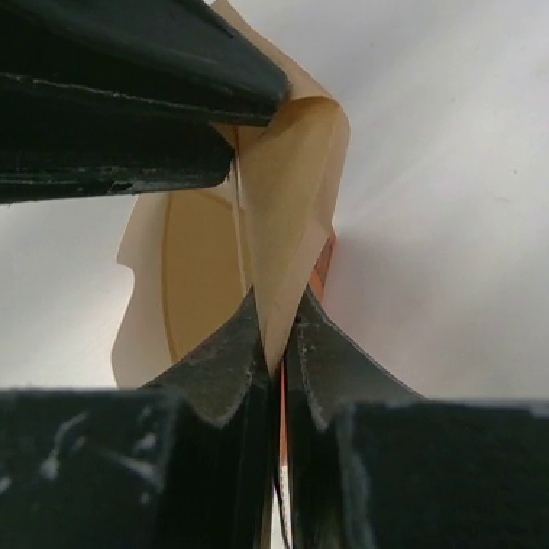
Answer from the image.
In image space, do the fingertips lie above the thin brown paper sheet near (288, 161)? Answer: No.
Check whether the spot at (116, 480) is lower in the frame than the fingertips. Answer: Yes.
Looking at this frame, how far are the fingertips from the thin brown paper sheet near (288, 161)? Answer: The thin brown paper sheet near (288, 161) is 0.054 m away.
